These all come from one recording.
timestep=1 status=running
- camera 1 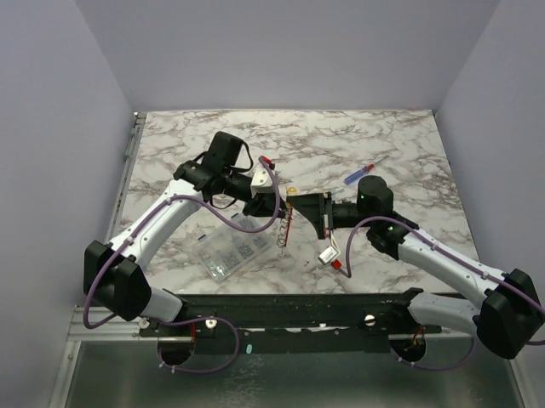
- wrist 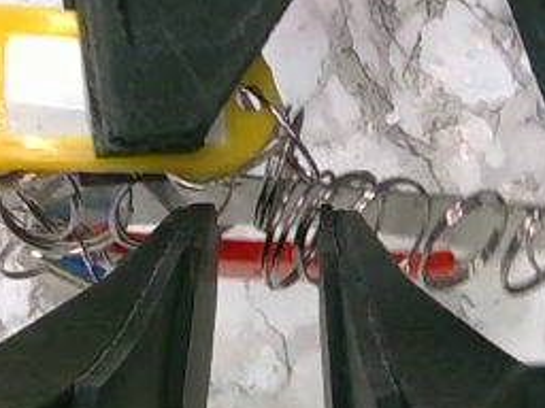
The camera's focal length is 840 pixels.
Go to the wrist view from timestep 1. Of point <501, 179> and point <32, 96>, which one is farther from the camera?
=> Point <501, 179>
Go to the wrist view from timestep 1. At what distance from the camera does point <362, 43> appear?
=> 408 millimetres
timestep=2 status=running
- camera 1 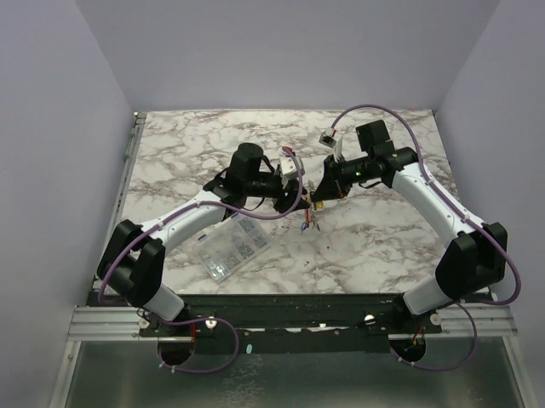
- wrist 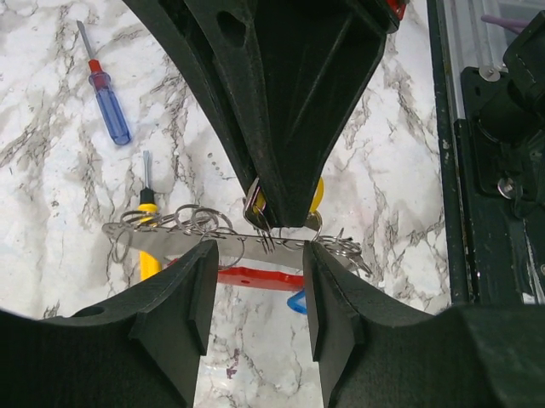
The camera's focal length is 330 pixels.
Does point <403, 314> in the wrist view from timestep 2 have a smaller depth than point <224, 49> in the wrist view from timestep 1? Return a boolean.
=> True
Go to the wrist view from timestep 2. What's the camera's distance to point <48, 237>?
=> 327 millimetres
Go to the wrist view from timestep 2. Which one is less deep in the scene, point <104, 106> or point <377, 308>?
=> Point <377, 308>
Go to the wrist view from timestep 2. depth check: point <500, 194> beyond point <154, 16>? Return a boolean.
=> True
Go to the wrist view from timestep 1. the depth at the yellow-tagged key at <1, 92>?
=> 105 millimetres
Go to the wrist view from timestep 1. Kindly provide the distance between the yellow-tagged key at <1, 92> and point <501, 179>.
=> 313 millimetres
